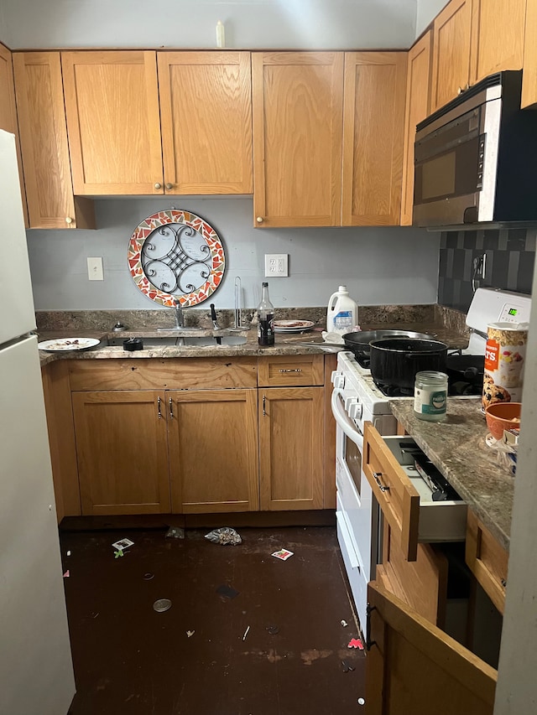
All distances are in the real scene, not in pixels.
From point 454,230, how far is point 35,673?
2464mm

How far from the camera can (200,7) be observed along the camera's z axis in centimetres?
239

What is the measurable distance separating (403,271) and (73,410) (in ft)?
6.03

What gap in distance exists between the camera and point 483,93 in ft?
4.87

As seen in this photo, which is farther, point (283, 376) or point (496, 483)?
point (283, 376)

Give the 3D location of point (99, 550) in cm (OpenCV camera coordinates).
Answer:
(-77, 87, 238)

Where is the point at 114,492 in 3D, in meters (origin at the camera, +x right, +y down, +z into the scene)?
(-0.72, 0.64, 2.47)

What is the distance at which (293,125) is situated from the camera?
7.97 feet

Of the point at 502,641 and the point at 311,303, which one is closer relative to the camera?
the point at 502,641

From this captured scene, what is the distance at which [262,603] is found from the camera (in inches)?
79.4

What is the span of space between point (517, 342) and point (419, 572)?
58 cm

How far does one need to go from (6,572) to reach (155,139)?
1.93 metres

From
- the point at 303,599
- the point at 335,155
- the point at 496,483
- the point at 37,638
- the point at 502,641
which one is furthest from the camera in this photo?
the point at 335,155

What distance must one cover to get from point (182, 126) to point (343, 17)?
0.89 m

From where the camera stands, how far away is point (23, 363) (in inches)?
50.1

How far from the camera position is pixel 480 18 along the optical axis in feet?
5.60

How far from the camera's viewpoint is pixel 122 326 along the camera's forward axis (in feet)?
9.17

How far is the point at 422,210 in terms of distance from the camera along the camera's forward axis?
79.4 inches

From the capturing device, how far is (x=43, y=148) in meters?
2.43

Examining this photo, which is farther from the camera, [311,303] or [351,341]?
[311,303]

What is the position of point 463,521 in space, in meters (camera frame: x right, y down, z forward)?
(0.39, 0.33, 1.06)

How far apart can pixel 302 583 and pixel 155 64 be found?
233cm

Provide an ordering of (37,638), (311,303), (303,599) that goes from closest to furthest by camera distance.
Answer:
(37,638)
(303,599)
(311,303)
